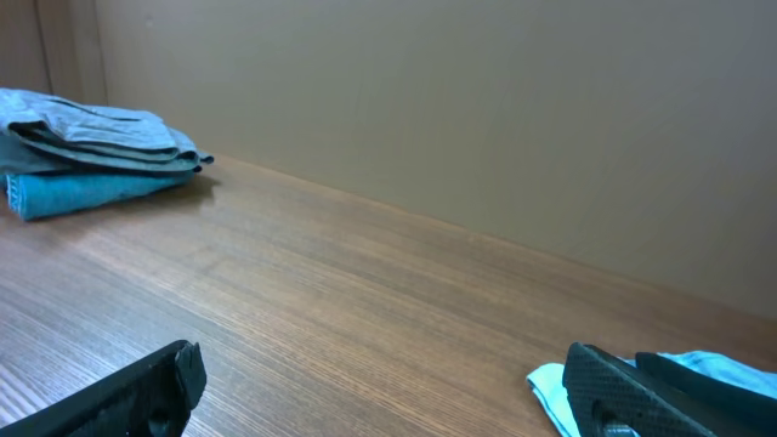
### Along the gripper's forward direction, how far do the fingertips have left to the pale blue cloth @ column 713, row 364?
21.8 cm

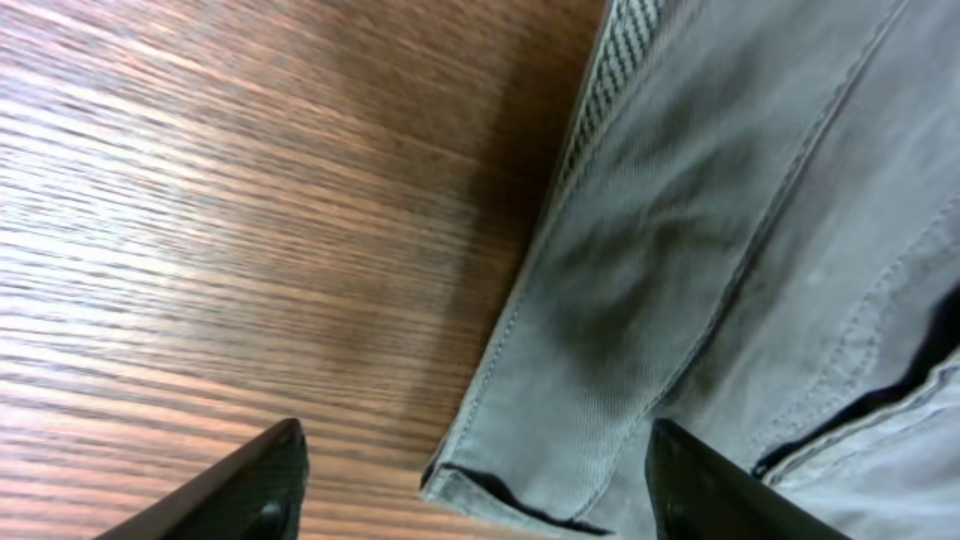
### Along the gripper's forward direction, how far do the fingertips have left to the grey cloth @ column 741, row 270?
2.9 cm

